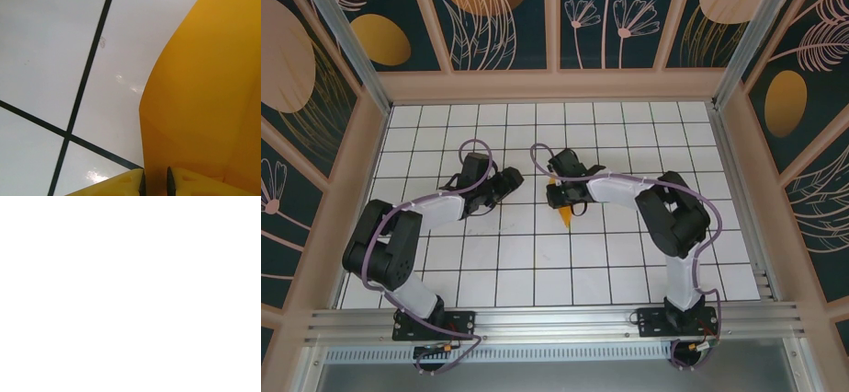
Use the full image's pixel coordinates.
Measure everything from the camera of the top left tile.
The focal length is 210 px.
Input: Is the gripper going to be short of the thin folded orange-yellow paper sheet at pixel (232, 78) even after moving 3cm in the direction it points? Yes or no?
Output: No
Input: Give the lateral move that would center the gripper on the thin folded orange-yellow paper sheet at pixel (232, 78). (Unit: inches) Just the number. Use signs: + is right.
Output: +1.3
